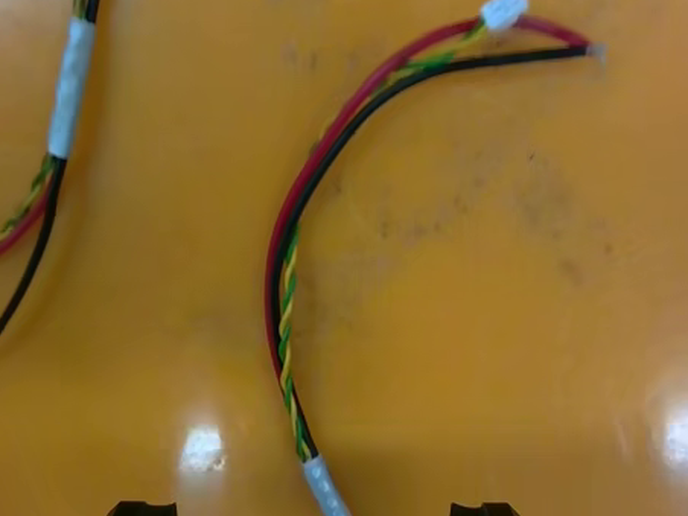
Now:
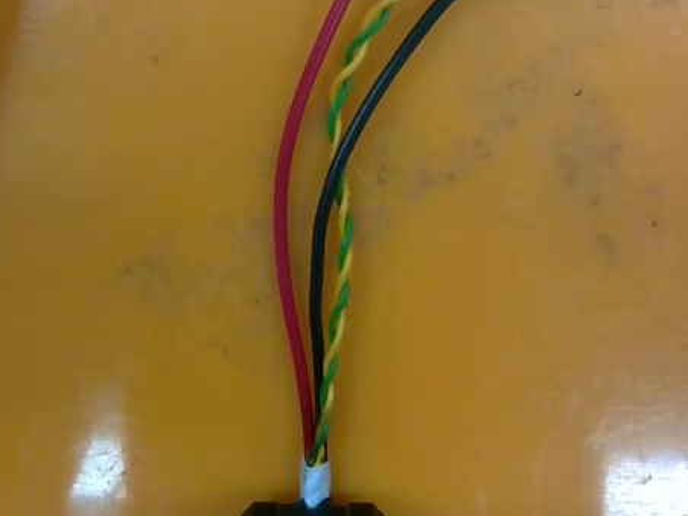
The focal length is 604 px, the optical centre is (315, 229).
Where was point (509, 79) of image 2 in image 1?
[475, 151]
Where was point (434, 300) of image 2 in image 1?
[434, 322]
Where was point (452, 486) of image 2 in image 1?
[463, 464]
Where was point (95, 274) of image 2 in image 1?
[171, 319]
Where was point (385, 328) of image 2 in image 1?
[397, 345]
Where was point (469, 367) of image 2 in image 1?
[467, 372]
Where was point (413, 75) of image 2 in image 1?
[400, 154]
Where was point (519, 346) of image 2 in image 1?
[506, 353]
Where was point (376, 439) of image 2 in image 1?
[399, 430]
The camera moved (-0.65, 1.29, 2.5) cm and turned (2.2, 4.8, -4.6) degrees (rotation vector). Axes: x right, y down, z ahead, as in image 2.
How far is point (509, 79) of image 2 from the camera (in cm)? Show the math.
Same point in image 1: (475, 151)
Lens distortion: small
With the camera's turn undone = (475, 151) rotated by (-2.2, -4.8, 4.6) degrees = (426, 186)
Parallax in y = 186 - 79 = 107 px
Pixels from centre = 186 - 229 = -43 px
Depth = (focal length * move down - pixels from centre * move ahead) / parallax = (604 * 1.29 - (-43) * 2.5) / 107 = (779.16 - (-107.5)) / 107 = 886.66 / 107 = 8.3 cm
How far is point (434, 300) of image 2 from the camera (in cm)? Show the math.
Same point in image 1: (434, 322)
Lens distortion: small
With the camera's turn undone = (434, 322) rotated by (-2.2, -4.8, 4.6) degrees = (374, 352)
Parallax in x = 374 - 434 = -60 px
Pixels from centre = 374 - 315 = 59 px
Depth = (focal length * move right - pixels from centre * move ahead) / parallax = (604 * (-0.65) - 59 * 2.5) / (-60) = (-392.6 - 147.5) / (-60) = -540.1 / (-60) = 9.0 cm
